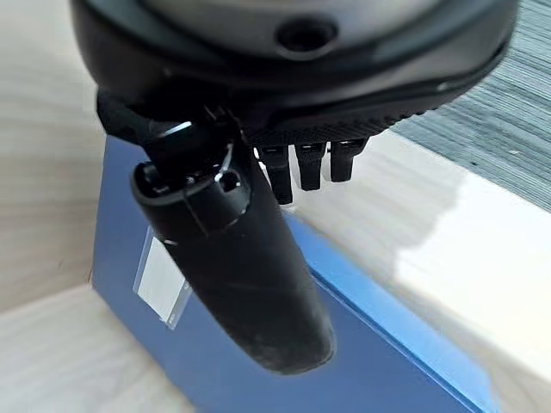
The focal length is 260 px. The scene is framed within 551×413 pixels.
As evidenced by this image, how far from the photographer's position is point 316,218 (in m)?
0.226

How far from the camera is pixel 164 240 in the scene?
0.058 metres

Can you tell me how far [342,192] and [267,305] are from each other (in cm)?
16.0

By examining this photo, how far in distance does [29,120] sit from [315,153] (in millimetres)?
232

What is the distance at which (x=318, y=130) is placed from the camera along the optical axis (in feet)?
0.213

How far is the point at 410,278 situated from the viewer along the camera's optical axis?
0.203 m

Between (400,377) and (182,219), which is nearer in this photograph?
(182,219)

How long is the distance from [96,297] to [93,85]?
0.262m

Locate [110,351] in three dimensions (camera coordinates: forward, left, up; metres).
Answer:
(0.304, 0.189, -0.158)

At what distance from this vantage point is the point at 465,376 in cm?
14.9

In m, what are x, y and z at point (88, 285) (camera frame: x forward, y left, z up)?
(0.356, 0.251, -0.095)

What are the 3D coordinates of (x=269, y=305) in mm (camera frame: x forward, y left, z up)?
(70, 1, -24)

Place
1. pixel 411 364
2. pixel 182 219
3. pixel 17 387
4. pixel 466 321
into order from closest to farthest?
pixel 182 219 → pixel 411 364 → pixel 466 321 → pixel 17 387

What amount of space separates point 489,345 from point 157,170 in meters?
0.246

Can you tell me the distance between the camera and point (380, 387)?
5.67 inches

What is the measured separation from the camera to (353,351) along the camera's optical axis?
0.481 feet

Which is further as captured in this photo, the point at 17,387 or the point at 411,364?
the point at 17,387

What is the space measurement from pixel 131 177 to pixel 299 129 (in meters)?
0.040

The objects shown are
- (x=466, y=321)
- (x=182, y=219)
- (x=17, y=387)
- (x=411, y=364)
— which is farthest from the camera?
(x=17, y=387)

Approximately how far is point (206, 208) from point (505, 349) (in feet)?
0.794

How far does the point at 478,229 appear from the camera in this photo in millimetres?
181

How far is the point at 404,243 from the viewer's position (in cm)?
20.1

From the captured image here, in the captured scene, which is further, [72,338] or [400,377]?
[72,338]
